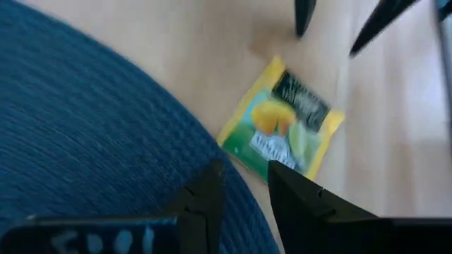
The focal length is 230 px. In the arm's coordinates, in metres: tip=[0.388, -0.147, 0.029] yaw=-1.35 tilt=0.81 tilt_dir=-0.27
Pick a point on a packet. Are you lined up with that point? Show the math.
Packet: at (283, 127)
Where the gripper would land if it went straight down: (234, 173)
Offset right in the picture ≈ 0.034 m
Offset up in the picture ≈ 0.031 m
Picture right, in the arm's axes = (cos(yaw), sin(yaw)) = (cos(-1.35), sin(-1.35)) = (0.219, -0.976)
Picture up, in the arm's axes = (-sin(yaw), cos(yaw)) = (0.976, 0.219)
Move = offset right × picture right + offset up × picture up = 0.034 × (0.219, -0.976) + 0.031 × (0.976, 0.219) = (0.038, -0.026) m
Target = tip + move = (0.388, -0.147) + (0.038, -0.026) = (0.426, -0.173) m
Distance to move = √(0.038² + (-0.026)²) = 0.046 m
Lined up (within 0.02 m)? 0.046 ≥ 0.02, so no
